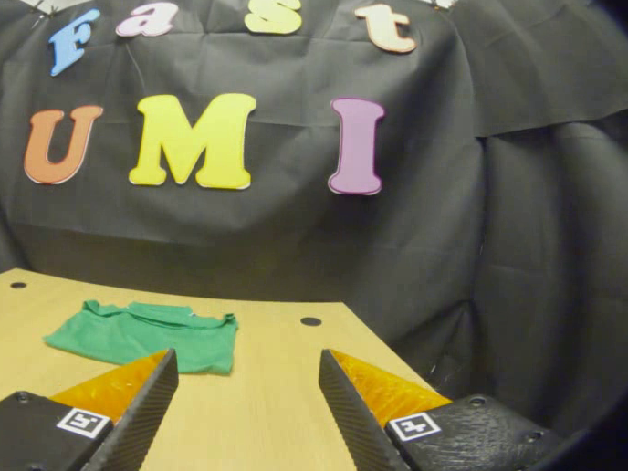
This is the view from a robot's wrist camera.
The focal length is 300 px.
### Tell which is farther away: the spot at (357, 412) or the shirt at (141, 337). Answer in a sentence.
Of the spot at (357, 412) and the shirt at (141, 337), the camera is farther from the shirt at (141, 337).

### Distance from camera: which is greater, the spot at (218, 412) or the spot at (420, 359)? Answer in a sentence.
Of the two, the spot at (218, 412) and the spot at (420, 359), the farther is the spot at (420, 359).

### In this image, which is closer: the spot at (189, 96) or the spot at (99, 326)? Answer in a sentence.
Between the spot at (189, 96) and the spot at (99, 326), the lens is nearest to the spot at (99, 326).

### Does the spot at (211, 151) sit beyond the 40 centimetres mark from the camera?
Yes.

### Range to the spot at (483, 320)? Measure in centimeters. Answer in a sentence.
From where the picture was taken, the spot at (483, 320) is about 74.4 centimetres away.

### How far do you reckon the shirt at (141, 337) is from the spot at (99, 326)? Measure in centimeters. Answer in a sentence.
The estimated distance from the spot at (99, 326) to the shirt at (141, 337) is 10.4 centimetres.

